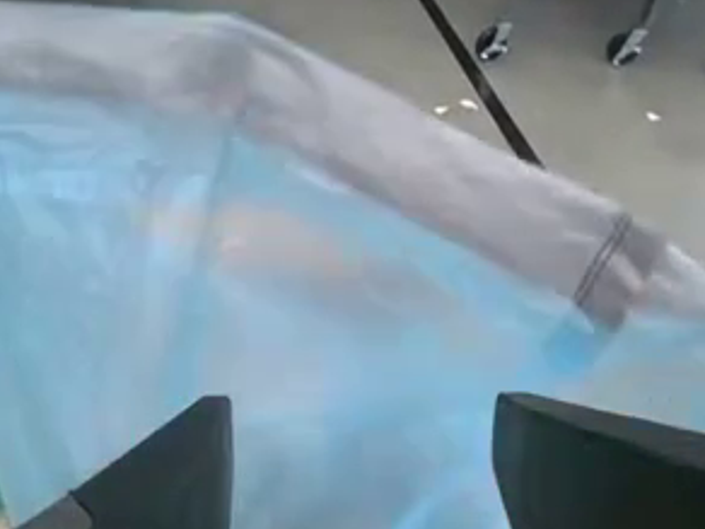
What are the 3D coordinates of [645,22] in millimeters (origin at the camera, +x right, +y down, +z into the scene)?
(1114, -923, 3115)

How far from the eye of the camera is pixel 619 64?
3151mm

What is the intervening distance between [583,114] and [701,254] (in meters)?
0.722

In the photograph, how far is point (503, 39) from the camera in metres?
2.969

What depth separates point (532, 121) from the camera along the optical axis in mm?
2707

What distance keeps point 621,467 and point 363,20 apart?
312.9 centimetres

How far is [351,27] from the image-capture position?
300.5 centimetres

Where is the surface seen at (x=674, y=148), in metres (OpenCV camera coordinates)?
(1.074, -0.387, 2.729)

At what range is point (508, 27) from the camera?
2969mm

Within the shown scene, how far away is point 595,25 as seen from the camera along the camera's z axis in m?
3.383

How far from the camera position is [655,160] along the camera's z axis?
265.4cm

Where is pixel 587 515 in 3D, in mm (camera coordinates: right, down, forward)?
(26, 28, 87)

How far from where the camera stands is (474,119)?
2642 millimetres

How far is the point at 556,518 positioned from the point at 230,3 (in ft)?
10.166

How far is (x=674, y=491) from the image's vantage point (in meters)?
0.074
